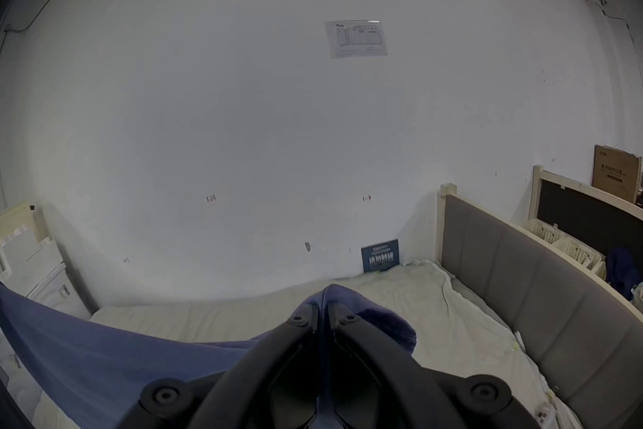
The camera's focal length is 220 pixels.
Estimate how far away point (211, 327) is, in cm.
72.0
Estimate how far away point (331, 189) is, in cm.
84.0
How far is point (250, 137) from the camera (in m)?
0.738
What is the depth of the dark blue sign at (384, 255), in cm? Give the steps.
Actual size ~ 17.2 cm
Endpoints: (362, 261), (398, 252)
Size in the image = sqrt((398 - 362)**2 + (261 - 252)**2) = 37 px
Depth = focal length * actual size / size in the image = 220 * 17.2 / 37 = 102.3 cm
